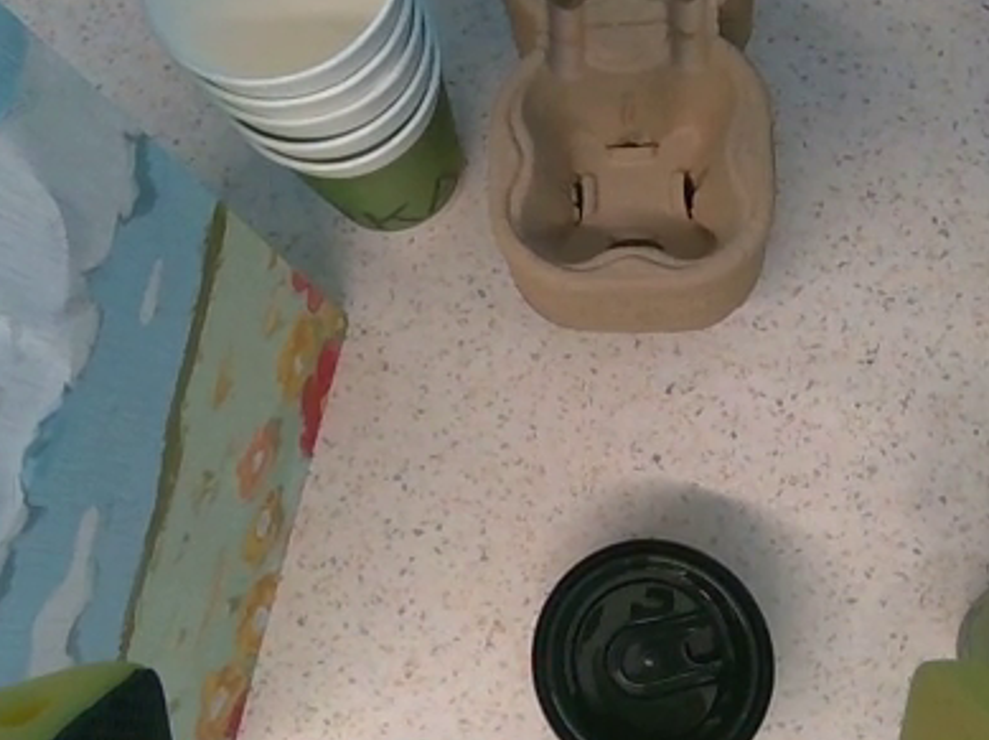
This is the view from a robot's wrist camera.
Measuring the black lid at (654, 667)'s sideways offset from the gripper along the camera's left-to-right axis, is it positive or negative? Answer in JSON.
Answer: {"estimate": "positive"}
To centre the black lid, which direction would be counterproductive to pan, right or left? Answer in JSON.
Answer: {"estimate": "left"}
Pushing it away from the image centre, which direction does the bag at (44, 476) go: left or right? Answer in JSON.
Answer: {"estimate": "left"}
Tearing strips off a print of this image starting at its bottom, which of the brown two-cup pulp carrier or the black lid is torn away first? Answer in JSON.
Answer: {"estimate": "the black lid"}
